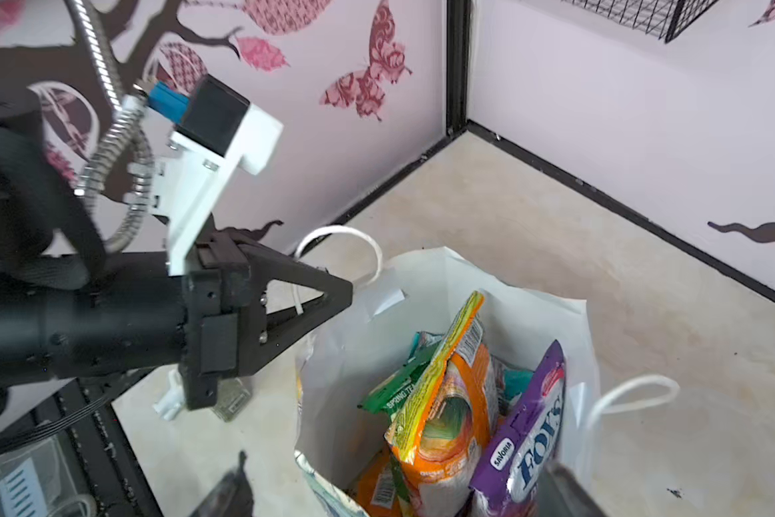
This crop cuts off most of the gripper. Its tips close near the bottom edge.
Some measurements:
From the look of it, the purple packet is 317 millimeters from the camera.
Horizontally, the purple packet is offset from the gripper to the right.
